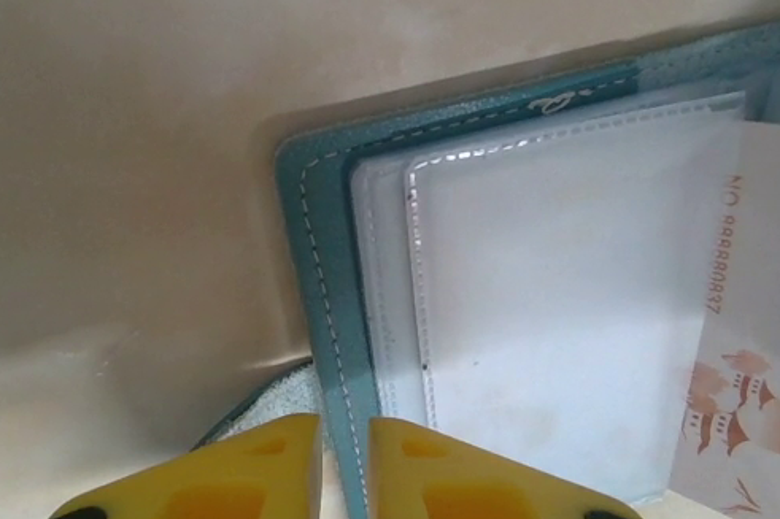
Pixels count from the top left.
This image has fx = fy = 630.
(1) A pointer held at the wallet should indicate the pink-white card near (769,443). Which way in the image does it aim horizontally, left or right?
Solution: Right.
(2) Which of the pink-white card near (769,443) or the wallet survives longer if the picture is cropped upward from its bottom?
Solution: The wallet.
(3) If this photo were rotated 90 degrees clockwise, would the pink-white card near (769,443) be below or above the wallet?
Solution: Below.
